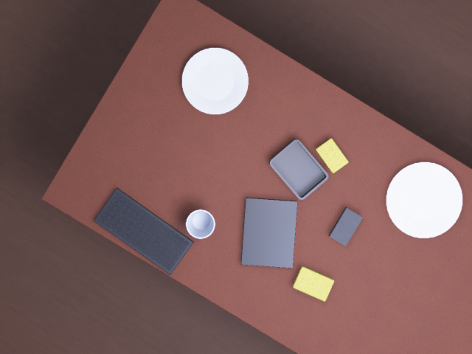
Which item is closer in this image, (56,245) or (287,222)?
(287,222)

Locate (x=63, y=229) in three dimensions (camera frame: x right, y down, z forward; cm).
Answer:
(-66.1, 20.2, 400.1)

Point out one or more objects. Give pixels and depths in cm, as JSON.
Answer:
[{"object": "box", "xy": [269, 232], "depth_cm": 332.4}, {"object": "tray", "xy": [299, 169], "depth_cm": 333.3}]

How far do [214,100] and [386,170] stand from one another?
0.59 meters

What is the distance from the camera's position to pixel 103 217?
332.7 centimetres

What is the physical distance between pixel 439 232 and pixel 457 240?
69mm

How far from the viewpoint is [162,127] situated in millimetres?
3329

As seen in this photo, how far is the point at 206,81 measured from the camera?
3317mm

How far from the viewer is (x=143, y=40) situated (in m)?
3.31

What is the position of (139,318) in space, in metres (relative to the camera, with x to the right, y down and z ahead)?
(-0.370, 0.546, 4.020)

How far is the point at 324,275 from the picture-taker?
335.0 centimetres

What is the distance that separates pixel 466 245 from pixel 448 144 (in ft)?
2.38

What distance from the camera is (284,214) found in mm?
3321

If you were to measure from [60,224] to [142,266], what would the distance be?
1.162 ft

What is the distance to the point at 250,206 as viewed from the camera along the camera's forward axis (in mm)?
3319

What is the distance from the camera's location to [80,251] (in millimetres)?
4006

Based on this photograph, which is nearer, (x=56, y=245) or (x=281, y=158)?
(x=281, y=158)
